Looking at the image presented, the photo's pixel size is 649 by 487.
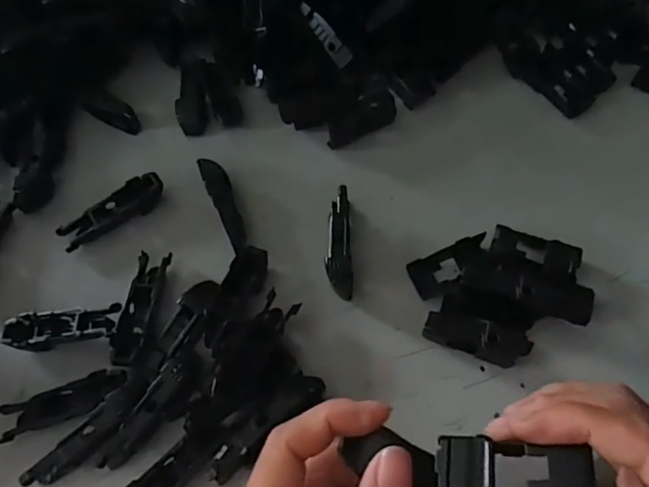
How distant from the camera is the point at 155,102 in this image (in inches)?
15.95

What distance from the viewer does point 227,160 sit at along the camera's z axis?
370 millimetres

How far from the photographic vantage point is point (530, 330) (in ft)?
0.976

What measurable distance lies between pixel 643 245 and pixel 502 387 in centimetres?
13.3

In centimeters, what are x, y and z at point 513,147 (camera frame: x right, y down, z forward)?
(13.3, -6.8, 36.3)

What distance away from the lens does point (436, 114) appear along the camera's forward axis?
1.248 ft

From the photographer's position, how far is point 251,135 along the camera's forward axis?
1.258ft

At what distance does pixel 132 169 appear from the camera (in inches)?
14.92

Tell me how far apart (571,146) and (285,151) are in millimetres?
201

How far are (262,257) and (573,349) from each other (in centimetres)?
19.1

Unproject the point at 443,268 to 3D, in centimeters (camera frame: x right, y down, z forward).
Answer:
(7.5, 1.6, 32.5)

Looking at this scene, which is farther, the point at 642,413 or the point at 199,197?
the point at 199,197

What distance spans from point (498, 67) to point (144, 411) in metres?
0.336

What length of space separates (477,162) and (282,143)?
5.46 inches

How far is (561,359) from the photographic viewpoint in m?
0.292

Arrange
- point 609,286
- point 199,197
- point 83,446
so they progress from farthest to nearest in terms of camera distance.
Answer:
1. point 199,197
2. point 609,286
3. point 83,446

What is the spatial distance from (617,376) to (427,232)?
136mm

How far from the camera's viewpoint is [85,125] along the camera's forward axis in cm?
39.4

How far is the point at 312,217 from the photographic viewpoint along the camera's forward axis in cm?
34.7

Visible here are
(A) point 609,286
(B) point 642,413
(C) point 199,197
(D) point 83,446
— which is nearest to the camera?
(B) point 642,413

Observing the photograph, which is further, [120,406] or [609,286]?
[609,286]

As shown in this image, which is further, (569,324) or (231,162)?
(231,162)

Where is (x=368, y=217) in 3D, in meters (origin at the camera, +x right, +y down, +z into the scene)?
(0.029, -0.018, 0.346)
